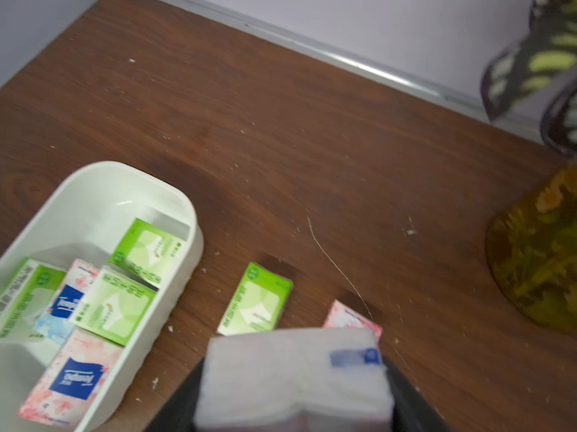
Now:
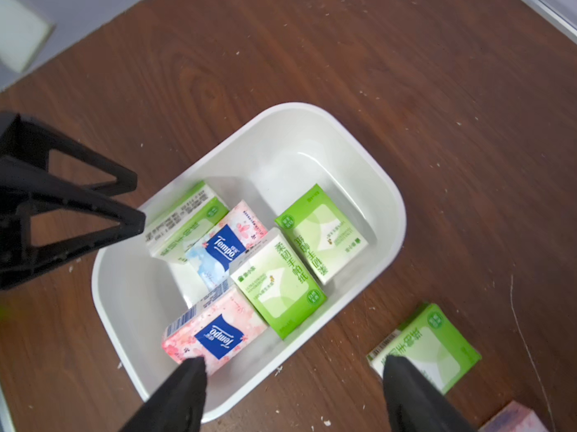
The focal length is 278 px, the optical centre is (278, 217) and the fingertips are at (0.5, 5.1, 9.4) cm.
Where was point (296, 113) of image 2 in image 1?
[94, 173]
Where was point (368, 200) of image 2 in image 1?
[182, 212]
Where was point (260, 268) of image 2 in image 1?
[94, 302]
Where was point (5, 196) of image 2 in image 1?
out of view
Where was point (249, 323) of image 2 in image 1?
[104, 353]
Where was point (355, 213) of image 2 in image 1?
[181, 225]
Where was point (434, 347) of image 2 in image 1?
[257, 292]
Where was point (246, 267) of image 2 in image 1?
[80, 307]
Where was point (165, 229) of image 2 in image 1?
out of view
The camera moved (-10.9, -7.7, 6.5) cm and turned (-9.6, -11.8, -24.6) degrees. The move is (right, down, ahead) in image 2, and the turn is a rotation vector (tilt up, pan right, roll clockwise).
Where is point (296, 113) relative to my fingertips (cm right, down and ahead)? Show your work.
Same point in image 1: (94, 173)
Lens distortion: small
Without the rotation = (94, 173) rotated by (9.6, 11.8, 24.6) degrees = (200, 72)
Shift in x = 200 − 296 = -96 px
Pixels from centre = 200 − 278 = -78 px
Depth = (focal length × move right − pixels from centre × move ahead) / shift = (278 × (-10.9) − (-78) × 6.5) / (-96) = (-3030.2 − (-507)) / (-96) = -2523.2 / (-96) = 26.3 cm
Right of the camera ≈ 1.6 cm
Down from the camera ≈ -9.1 cm
From the fingertips = (right, down, depth) − fingertips = (1.6, -9.1, 26.3) − (0.5, 5.1, 9.4) = (1.1, -14.2, 16.9) cm
If I closed now, would that point be between the fingertips? no
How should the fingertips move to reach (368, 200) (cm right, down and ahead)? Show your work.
Same point in image 1: (182, 212)
Lens distortion: small
Without the rotation = (182, 212) rotated by (9.6, 11.8, 24.6) degrees = (260, 140)
Shift in x = 260 − 368 = -108 px
Pixels from centre = 260 − 278 = -18 px
Depth = (focal length × move right − pixels from centre × move ahead) / shift = (278 × (-10.9) − (-18) × 6.5) / (-108) = (-3030.2 − (-117)) / (-108) = -2913.2 / (-108) = 27.0 cm
Right of the camera = (x − centre x) × depth / focal length = (368 − 278) × 27.0 / 278 = 8.7 cm
Down from the camera = (y − centre y) × depth / focal length = (200 − 217) × 27.0 / 278 = -1.7 cm
From the fingertips = (right, down, depth) − fingertips = (8.7, -1.7, 27.0) − (0.5, 5.1, 9.4) = (8.2, -6.8, 17.6) cm
If I closed now, would that point be between the fingertips? no
